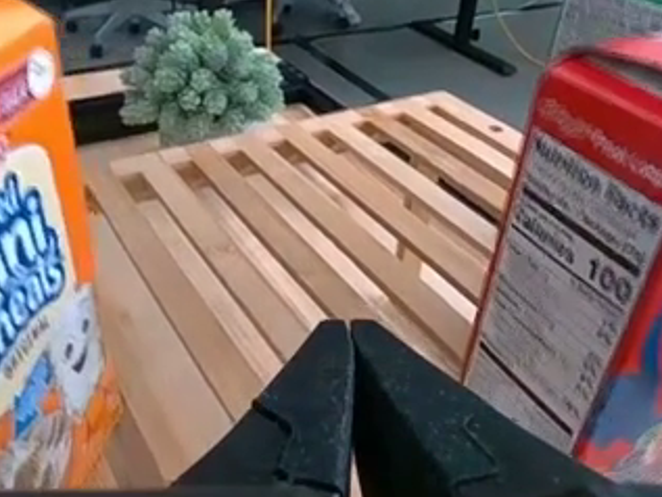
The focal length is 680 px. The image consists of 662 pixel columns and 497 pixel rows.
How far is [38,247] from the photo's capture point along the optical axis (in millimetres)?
138

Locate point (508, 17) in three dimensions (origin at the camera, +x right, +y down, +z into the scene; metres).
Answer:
(0.985, -1.291, 3.801)

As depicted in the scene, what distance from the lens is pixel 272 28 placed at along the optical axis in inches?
129.89

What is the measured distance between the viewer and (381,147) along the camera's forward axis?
1.196 ft

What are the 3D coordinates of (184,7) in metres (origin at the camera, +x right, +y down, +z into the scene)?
(-0.706, -1.162, 3.184)

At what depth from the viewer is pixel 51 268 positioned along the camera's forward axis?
145 mm

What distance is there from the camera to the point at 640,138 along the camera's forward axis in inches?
5.00

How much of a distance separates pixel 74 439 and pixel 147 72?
474 millimetres

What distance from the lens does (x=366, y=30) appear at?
3.524 m

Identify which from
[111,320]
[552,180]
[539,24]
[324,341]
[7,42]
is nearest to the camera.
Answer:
[324,341]

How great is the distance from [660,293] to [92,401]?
5.55 inches

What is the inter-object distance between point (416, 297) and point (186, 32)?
42.4 cm

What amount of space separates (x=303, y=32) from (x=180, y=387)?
3.395 metres

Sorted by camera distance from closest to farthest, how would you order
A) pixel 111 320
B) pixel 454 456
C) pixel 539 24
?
1. pixel 454 456
2. pixel 111 320
3. pixel 539 24

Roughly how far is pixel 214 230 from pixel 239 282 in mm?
39

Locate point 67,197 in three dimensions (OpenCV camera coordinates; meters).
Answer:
(-0.059, -0.011, 0.148)

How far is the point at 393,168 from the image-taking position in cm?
34.7

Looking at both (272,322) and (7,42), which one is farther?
(272,322)

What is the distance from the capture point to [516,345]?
0.564 ft

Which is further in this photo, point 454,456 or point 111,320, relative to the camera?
point 111,320

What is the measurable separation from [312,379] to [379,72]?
3.125 meters

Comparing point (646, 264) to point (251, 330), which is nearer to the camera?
point (646, 264)

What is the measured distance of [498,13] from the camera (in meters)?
3.818
